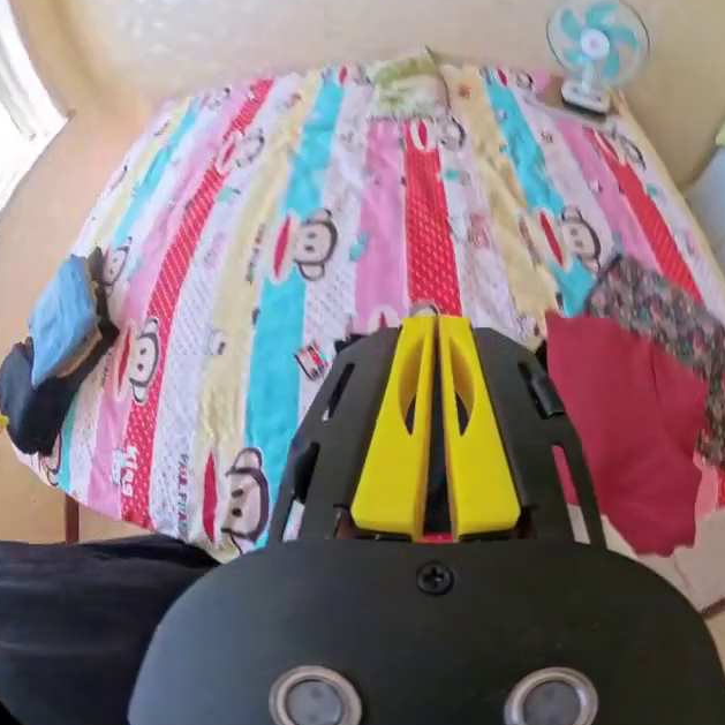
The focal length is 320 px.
**Depth of point (406, 263) from the viewer?**
755 mm or so.

**How far away from the viewer does point (195, 339) sit?**
About 770 mm from the camera.

**From this vantage point, how far off is point (165, 402)?**
Roughly 727 mm.

**which is deeper point (274, 88) or point (475, 123)**
Point (274, 88) is the farther one.

**Which one is more distant from the lens: point (249, 145) or point (149, 309)?**
I'd go with point (249, 145).

